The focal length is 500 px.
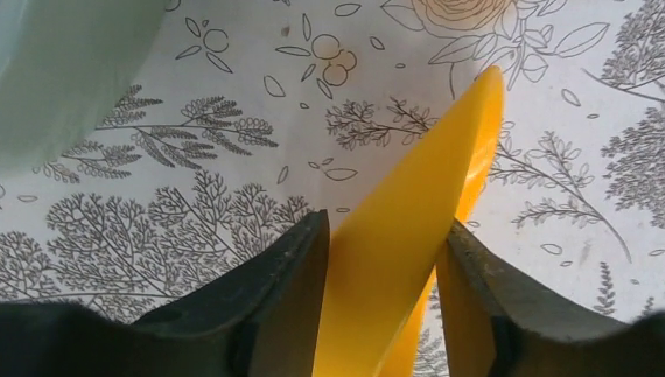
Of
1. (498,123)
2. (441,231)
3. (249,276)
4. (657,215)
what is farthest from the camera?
(657,215)

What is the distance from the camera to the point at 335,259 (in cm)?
15.8

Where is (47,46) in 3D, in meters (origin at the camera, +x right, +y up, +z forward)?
(-0.072, 0.036, 0.133)

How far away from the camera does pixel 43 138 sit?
6.56 inches

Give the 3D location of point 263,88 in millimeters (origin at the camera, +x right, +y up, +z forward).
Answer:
(-24, 35, 176)

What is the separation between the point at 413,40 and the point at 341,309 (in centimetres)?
9.2

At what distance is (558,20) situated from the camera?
0.534 ft

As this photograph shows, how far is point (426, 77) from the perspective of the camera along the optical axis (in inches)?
6.75

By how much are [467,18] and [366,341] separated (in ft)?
0.359

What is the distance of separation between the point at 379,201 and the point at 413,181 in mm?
12

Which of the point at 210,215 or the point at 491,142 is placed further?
the point at 210,215

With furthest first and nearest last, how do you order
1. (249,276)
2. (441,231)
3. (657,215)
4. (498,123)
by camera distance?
(657,215)
(498,123)
(441,231)
(249,276)

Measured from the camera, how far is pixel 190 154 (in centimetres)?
18.5

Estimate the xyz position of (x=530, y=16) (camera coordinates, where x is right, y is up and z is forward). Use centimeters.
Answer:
(6.8, 5.9, 16.3)

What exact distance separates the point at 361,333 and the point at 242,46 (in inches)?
3.98

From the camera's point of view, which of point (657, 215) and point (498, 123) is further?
point (657, 215)

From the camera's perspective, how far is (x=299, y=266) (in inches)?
4.39

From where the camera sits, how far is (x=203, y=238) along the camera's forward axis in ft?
0.640

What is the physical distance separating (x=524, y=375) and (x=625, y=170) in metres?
0.147

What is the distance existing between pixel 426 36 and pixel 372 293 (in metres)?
0.087

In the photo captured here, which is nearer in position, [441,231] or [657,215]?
[441,231]

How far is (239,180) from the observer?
187 mm

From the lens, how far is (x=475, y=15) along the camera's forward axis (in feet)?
0.538
